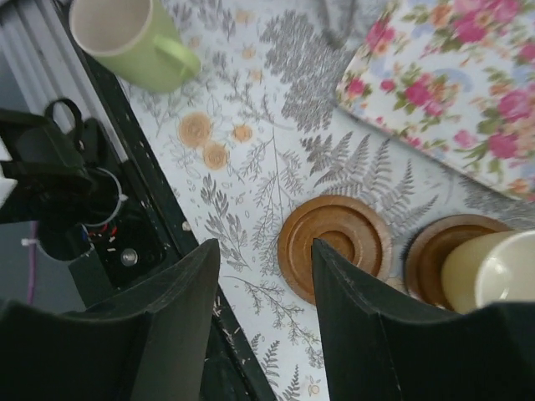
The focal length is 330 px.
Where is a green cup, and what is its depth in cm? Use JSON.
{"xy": [126, 33], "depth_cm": 33.0}
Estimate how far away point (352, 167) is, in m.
0.33
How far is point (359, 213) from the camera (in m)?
0.31
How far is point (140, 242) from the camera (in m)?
0.36
